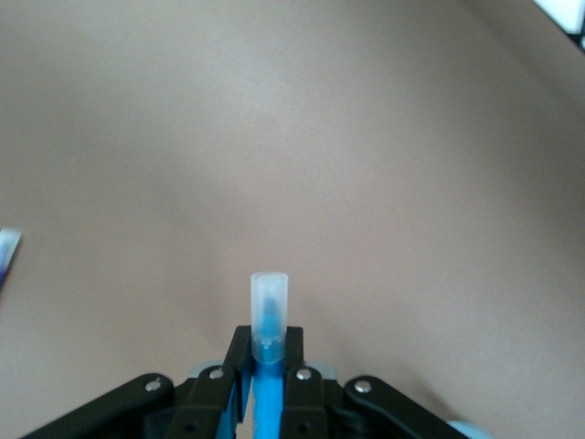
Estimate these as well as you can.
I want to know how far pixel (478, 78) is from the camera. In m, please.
0.30 m, roughly.
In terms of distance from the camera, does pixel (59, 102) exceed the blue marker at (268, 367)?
yes
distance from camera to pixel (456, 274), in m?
0.30 m, roughly.
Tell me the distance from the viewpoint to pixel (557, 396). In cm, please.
Somewhere near 29 cm.
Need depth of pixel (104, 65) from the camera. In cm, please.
Roughly 33 cm from the viewpoint.
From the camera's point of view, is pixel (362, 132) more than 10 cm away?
yes
